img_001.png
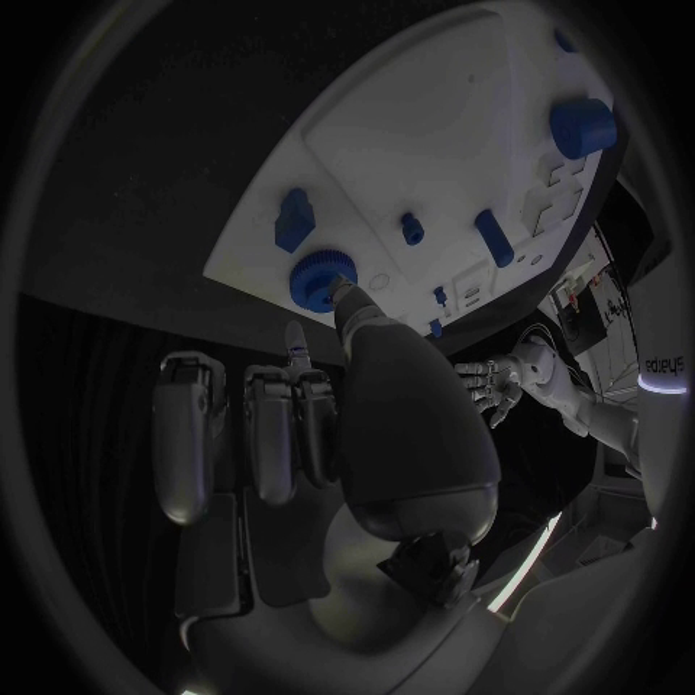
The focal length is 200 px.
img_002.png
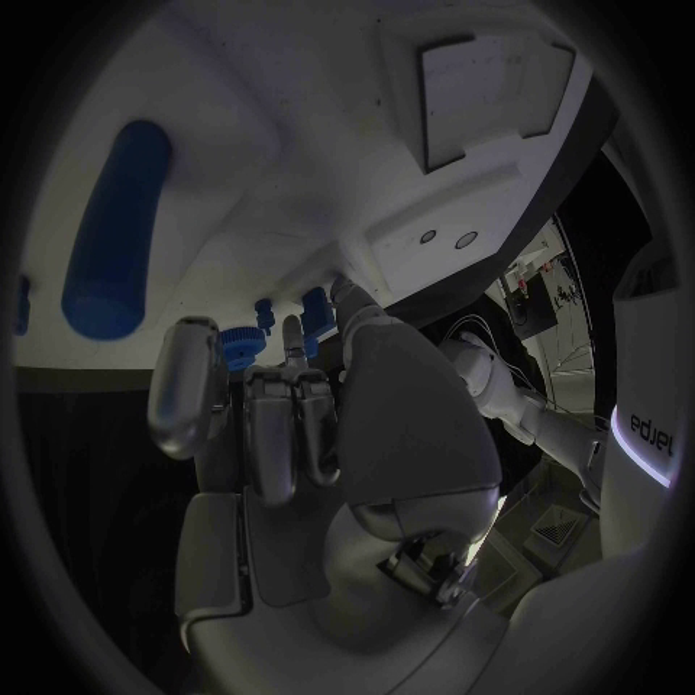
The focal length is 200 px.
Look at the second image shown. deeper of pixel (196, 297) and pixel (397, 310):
Pixel (397, 310).
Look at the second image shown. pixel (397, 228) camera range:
109 mm.
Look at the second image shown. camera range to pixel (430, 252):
148 mm.
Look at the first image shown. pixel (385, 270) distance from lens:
184 mm.
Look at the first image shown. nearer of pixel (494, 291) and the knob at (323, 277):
The knob at (323, 277).
